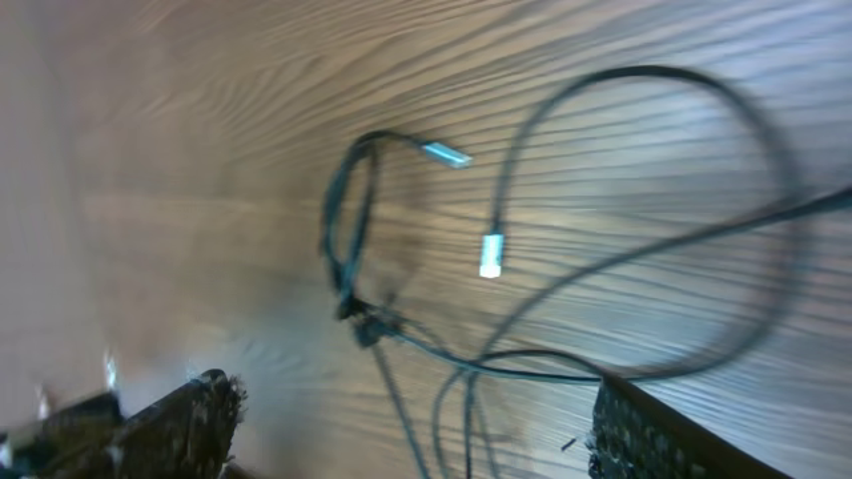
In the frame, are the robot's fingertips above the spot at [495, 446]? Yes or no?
Yes
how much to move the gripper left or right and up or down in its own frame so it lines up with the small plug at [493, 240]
45 mm to the right / 48 mm down
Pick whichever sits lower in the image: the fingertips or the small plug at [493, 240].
The fingertips
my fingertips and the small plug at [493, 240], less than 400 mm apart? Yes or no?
Yes
